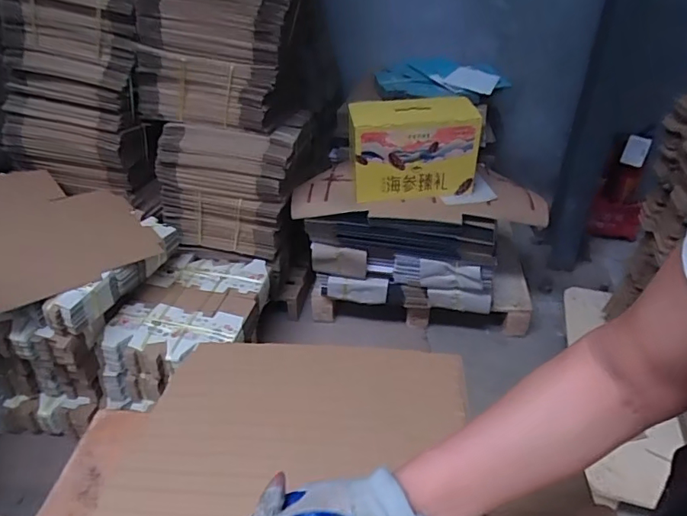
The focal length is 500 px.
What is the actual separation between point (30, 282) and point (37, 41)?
0.80 meters

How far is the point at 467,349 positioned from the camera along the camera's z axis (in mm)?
1884

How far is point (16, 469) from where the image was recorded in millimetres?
1463

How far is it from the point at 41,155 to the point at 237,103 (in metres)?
0.75

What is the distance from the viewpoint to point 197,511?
556 mm

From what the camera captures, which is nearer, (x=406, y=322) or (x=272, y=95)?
(x=272, y=95)

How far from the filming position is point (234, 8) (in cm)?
144.5

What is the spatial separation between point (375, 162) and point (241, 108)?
465 mm

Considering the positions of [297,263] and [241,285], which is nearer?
[241,285]

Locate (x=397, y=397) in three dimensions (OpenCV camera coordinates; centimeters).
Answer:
(7.5, 19.4, 69.3)

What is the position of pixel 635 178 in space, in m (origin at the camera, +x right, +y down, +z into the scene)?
(1.397, -0.378, 2.379)

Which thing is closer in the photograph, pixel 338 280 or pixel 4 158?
pixel 338 280

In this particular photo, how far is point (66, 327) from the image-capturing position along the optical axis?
4.430ft

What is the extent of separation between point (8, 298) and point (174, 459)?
94.1cm

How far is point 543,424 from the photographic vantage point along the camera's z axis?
40.3cm

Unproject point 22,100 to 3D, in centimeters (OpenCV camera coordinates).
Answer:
(-109.2, -53.6, 169.0)

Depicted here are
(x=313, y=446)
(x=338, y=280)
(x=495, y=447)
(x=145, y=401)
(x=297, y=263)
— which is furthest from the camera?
(x=297, y=263)

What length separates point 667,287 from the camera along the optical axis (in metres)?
0.34

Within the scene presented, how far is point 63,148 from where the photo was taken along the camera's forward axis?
1713 mm

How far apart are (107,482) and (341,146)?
180.7 centimetres

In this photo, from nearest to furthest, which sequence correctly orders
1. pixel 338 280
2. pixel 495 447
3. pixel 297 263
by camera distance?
pixel 495 447, pixel 338 280, pixel 297 263

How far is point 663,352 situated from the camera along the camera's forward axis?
33.9cm

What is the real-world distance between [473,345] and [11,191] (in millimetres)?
1687
